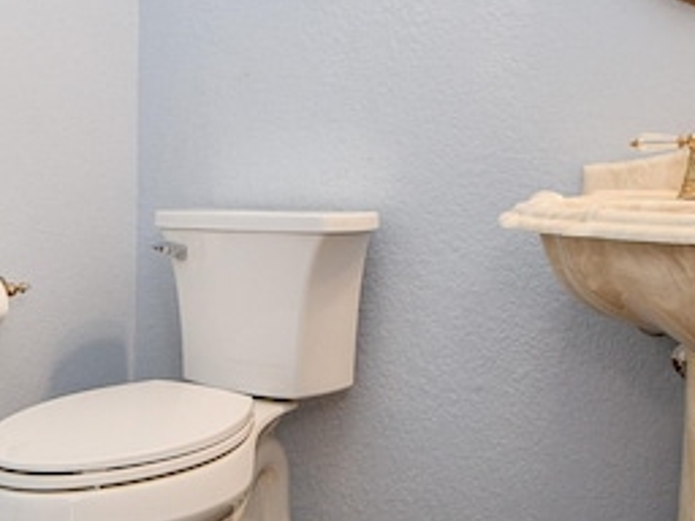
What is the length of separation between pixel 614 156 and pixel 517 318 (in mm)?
317

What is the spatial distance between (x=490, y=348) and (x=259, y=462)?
18.2 inches

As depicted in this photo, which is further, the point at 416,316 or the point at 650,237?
the point at 416,316

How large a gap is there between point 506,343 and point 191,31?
36.3 inches

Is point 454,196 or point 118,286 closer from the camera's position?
point 454,196

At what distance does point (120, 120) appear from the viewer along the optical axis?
1.74 metres

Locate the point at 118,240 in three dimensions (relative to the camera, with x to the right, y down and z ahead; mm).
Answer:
(-528, -48, 1762)

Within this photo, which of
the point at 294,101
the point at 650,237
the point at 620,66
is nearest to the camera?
the point at 650,237

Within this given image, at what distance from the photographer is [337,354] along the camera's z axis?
150 cm

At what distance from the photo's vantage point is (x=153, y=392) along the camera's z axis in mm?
1340

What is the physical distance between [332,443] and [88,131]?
829 millimetres

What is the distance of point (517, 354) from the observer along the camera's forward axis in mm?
1461

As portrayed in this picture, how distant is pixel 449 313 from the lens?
150 cm

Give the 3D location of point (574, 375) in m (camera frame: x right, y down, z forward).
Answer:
(0.36, 0.18, 1.43)

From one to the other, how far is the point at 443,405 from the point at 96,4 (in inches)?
43.4

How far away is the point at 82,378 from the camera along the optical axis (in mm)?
1692

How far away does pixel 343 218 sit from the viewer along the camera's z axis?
4.58ft

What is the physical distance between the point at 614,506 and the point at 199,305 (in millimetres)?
763

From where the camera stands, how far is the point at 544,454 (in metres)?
1.46

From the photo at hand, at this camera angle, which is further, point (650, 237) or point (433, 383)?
point (433, 383)

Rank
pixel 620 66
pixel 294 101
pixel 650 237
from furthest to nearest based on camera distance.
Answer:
pixel 294 101 → pixel 620 66 → pixel 650 237

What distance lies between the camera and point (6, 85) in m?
1.45

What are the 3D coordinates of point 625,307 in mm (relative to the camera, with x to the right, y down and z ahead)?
(319, 49, 1020)
